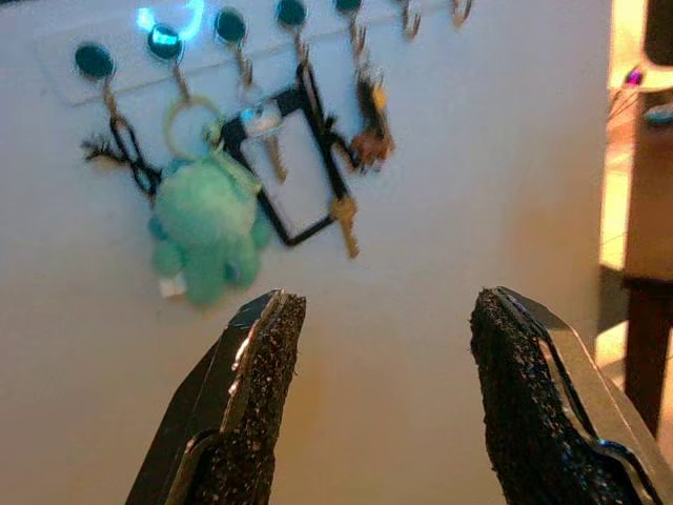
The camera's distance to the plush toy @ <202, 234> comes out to 12 inches.
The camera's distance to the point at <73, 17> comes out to 10 inches.
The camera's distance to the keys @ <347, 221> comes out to 13 inches.
